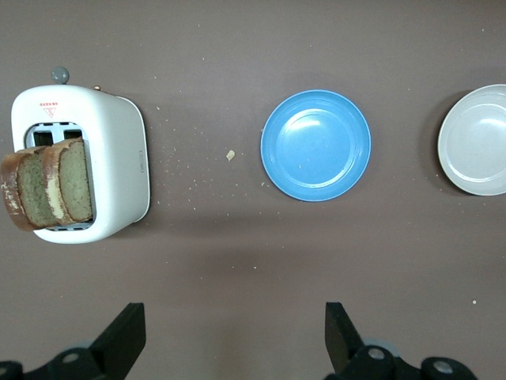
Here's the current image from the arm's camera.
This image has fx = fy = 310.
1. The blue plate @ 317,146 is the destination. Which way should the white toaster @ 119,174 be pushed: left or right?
right
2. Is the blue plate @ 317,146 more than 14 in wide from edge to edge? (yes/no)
no
